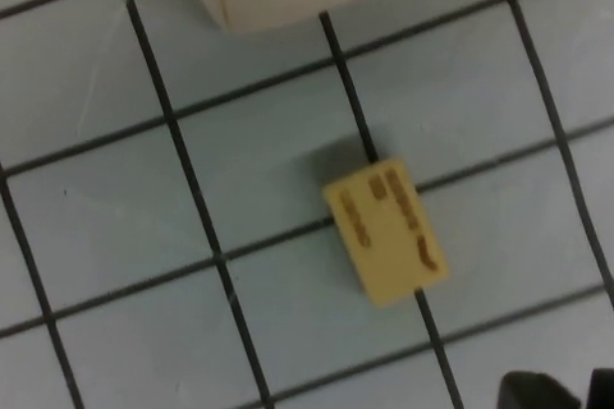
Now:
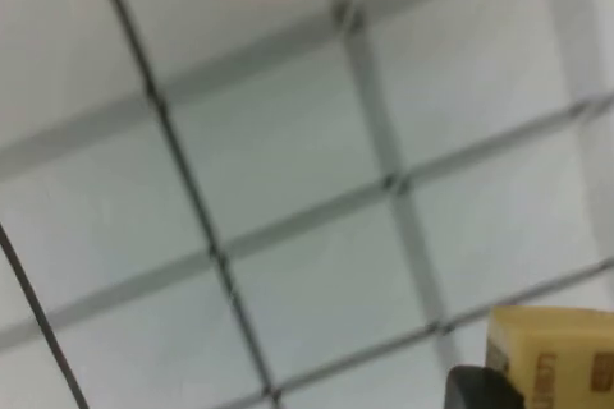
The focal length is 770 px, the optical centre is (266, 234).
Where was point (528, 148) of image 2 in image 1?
[524, 166]
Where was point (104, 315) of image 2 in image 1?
[106, 310]
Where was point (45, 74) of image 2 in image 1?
[70, 74]
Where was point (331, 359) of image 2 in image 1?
[328, 369]
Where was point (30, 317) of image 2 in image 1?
[34, 309]
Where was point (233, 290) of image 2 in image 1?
[233, 292]
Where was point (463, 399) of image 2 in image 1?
on the gripper
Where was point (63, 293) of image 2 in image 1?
[68, 286]
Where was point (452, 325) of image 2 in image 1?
[449, 340]
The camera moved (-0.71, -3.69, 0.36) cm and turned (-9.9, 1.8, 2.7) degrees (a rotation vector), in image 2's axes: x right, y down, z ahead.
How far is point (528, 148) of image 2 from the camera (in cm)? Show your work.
Same point in image 1: (524, 166)
Lens distortion: small
Corrected for the turn = (524, 166) rotated by (9.9, -1.8, -2.7) degrees = (498, 18)
Parallax in y = 18 - 148 = -130 px
Pixels from centre = 18 - 234 = -216 px
Depth = (focal length × move down - pixels from centre × move ahead) / parallax = (770 × (-3.69) - (-216) × 0.36) / (-130) = (-2841.3 - (-77.76)) / (-130) = -2763.54 / (-130) = 21.3 cm
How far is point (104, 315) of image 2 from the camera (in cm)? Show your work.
Same point in image 1: (106, 310)
Lens distortion: small
Corrected for the turn = (106, 310) rotated by (9.9, -1.8, -2.7) degrees = (82, 185)
Parallax in y = 185 - 315 = -130 px
Pixels from centre = 185 - 234 = -49 px
Depth = (focal length × move down - pixels from centre × move ahead) / parallax = (770 × (-3.69) - (-49) × 0.36) / (-130) = (-2841.3 - (-17.64)) / (-130) = -2823.66 / (-130) = 21.7 cm
